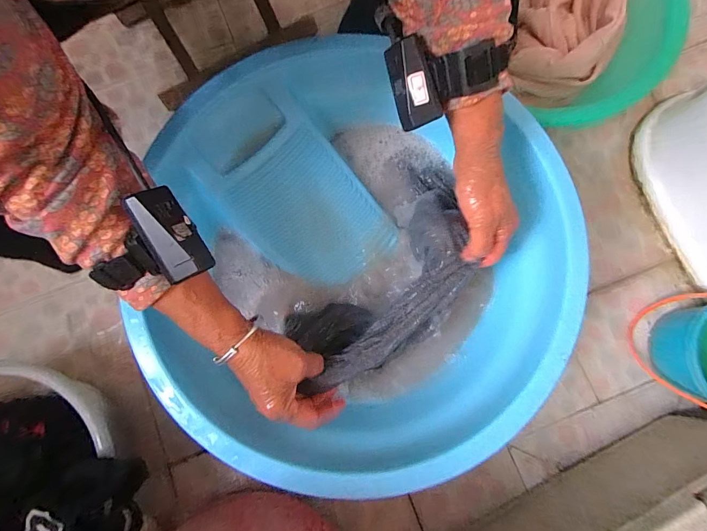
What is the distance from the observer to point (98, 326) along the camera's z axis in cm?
52.6

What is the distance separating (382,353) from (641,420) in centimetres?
43.3

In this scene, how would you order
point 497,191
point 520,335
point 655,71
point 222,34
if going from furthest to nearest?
point 222,34 > point 655,71 > point 520,335 > point 497,191

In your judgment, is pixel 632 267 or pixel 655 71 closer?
pixel 655 71

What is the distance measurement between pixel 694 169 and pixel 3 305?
1.06 m

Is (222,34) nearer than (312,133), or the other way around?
(312,133)

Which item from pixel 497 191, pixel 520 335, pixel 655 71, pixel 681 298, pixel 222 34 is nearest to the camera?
pixel 497 191

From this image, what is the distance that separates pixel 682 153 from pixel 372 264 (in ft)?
1.63

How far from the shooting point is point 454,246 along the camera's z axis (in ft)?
1.20

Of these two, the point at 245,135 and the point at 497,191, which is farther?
the point at 245,135

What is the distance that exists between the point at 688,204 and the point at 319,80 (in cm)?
57.5

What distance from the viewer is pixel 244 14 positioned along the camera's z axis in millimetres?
601

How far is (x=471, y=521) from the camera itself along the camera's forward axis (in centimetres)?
47.1

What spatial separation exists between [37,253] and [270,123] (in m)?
0.29

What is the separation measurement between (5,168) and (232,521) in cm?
39.2

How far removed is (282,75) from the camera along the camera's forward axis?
424 mm

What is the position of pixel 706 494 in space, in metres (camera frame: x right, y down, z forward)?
(0.321, 0.208, 0.317)

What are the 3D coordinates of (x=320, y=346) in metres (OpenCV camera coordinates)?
(-0.039, 0.098, 0.418)

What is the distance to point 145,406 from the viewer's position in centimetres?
50.8

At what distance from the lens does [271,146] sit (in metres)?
0.43

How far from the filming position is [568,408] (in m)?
0.51

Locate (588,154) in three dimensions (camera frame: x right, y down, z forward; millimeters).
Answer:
(371, -175, 550)

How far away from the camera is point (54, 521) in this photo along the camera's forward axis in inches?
12.94
